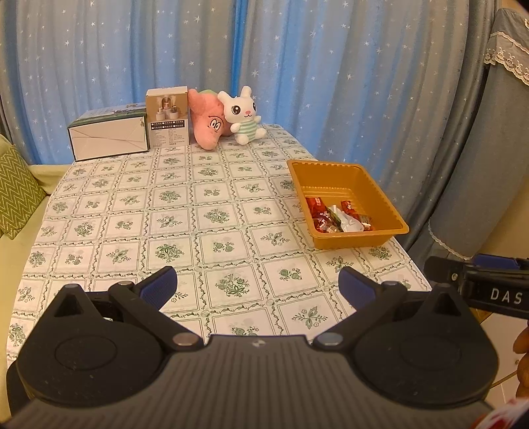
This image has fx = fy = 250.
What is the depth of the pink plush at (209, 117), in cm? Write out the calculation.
True size ≈ 10.9 cm
Edge pixels: (191, 121), (224, 114)
Size in pixels = sqrt((224 - 191)^2 + (121 - 114)^2) = 34 px
Depth = focal length * true size / size in pixels = 250 * 10.9 / 34 = 80.1 cm
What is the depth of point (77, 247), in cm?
39.7
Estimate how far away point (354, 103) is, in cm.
95.2
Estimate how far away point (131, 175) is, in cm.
61.0
